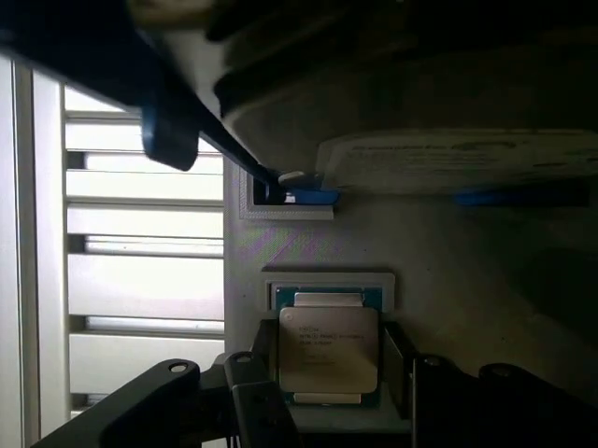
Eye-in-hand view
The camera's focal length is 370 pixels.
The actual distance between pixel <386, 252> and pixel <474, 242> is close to 39 mm.
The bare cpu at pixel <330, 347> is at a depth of 154 mm.
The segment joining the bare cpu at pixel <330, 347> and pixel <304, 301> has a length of 22 mm.
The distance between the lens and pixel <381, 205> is 163 mm.
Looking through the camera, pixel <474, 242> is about 163 mm away.
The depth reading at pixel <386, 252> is 164 mm.
